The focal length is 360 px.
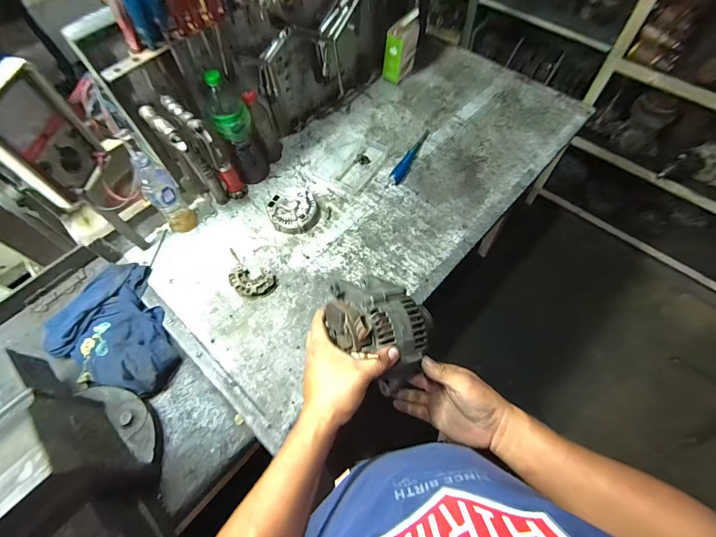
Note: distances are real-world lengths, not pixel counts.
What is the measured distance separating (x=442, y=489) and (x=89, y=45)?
77.3cm

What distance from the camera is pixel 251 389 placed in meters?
0.671

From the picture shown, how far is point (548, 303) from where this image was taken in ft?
6.703

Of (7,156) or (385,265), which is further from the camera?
(385,265)

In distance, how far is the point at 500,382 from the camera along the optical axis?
221.0 cm

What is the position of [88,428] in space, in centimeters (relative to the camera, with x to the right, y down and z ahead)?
(-43.5, 25.8, 57.3)

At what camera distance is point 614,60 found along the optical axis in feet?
4.137

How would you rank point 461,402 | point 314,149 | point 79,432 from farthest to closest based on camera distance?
point 314,149 → point 79,432 → point 461,402

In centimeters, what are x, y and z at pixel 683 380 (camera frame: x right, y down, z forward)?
(134.9, 46.6, 147.7)

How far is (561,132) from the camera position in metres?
0.939

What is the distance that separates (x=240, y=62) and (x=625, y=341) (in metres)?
1.836

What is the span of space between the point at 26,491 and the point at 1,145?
0.426m

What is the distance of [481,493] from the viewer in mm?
327

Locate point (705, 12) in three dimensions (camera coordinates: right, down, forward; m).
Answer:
(1.071, -0.791, 1.098)

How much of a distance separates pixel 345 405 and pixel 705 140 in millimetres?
1775

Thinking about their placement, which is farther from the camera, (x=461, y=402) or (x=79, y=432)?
(x=79, y=432)

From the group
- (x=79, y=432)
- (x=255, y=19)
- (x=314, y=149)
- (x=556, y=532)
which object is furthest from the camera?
(x=314, y=149)

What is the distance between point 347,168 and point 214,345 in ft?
1.702

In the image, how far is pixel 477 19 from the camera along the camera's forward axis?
72.42 inches

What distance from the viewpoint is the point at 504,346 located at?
2.198 metres

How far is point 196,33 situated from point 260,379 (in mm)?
628

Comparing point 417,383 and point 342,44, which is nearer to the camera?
point 417,383

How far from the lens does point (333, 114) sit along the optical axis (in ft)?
3.308
